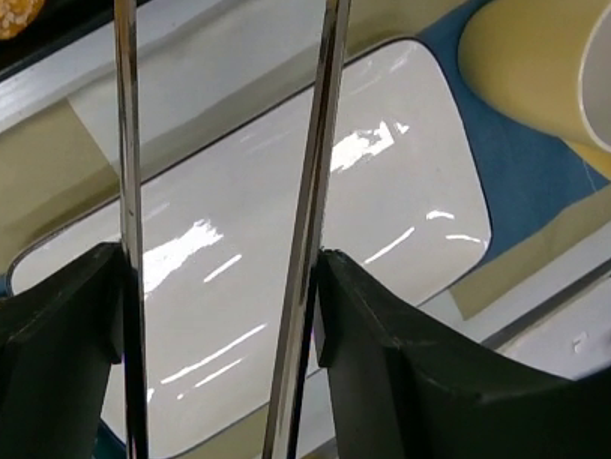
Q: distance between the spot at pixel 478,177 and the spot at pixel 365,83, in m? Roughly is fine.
My estimate is 0.09 m.

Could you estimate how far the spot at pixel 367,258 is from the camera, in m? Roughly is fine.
About 0.35 m.

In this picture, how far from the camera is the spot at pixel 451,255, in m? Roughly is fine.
About 0.37 m from the camera.

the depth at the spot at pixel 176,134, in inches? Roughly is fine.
12 in, roughly.

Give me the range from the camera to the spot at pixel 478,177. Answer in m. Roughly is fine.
0.35 m or so.

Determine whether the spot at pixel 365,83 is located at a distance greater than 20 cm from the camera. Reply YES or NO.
YES

